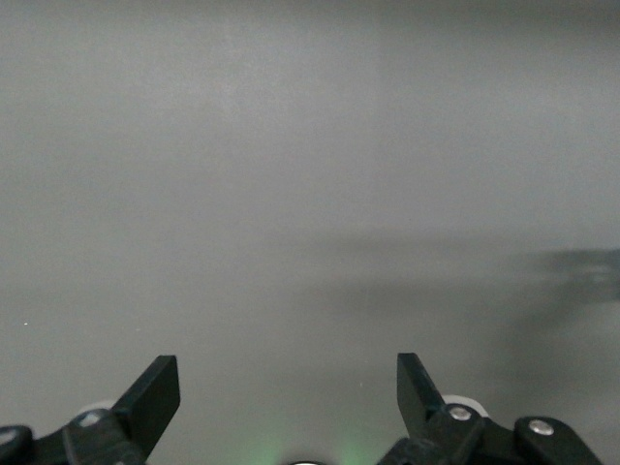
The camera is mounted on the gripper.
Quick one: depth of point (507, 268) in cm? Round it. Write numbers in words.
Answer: Sixty centimetres
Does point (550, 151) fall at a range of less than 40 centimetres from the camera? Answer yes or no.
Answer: No
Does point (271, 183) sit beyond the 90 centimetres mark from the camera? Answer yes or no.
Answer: No
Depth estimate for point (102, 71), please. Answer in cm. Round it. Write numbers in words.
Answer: Fifty-three centimetres
